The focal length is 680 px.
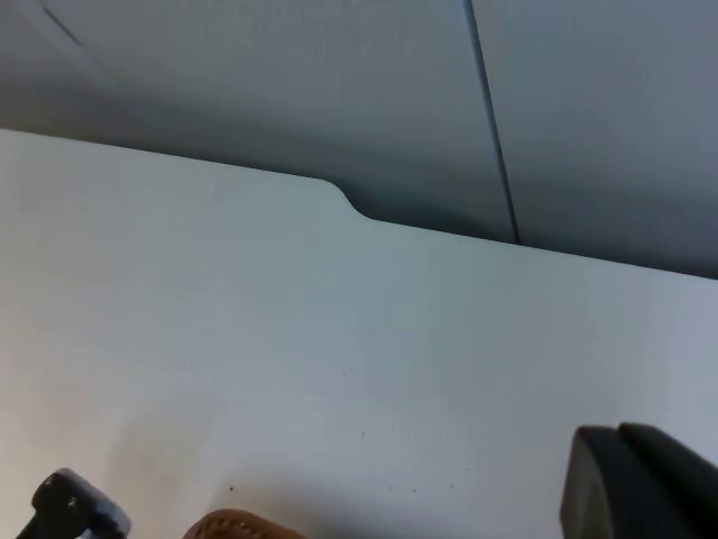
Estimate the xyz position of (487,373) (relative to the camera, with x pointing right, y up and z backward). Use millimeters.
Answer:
(96, -63, -508)

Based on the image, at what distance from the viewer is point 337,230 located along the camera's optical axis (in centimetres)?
59.5

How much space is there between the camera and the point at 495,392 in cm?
50.1

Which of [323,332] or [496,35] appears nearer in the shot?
[496,35]

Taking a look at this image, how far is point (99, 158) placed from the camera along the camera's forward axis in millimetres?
712

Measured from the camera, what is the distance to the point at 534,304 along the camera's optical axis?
518mm

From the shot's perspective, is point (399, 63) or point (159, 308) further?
point (159, 308)

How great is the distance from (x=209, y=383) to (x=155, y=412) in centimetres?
5.2

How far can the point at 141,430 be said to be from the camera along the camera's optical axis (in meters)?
0.57

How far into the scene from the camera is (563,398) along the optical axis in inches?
19.11

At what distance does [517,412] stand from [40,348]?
16.96 inches

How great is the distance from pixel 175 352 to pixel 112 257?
12.9 centimetres

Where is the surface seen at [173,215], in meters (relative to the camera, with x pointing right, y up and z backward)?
(-0.176, 0.071, -0.654)

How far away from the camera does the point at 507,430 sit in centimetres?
48.8

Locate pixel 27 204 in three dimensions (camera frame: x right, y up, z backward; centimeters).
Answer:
(-34.2, 8.7, -71.4)

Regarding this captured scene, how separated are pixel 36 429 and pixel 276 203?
0.29 metres

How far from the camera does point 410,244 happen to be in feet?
1.87

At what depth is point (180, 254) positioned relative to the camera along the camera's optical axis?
0.63 metres

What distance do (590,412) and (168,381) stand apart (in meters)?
0.34

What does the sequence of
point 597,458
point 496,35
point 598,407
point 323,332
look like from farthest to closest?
point 323,332
point 598,407
point 496,35
point 597,458

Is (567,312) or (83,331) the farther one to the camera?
(83,331)

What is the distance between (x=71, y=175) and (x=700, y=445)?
623 mm

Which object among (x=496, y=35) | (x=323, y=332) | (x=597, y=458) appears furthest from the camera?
(x=323, y=332)
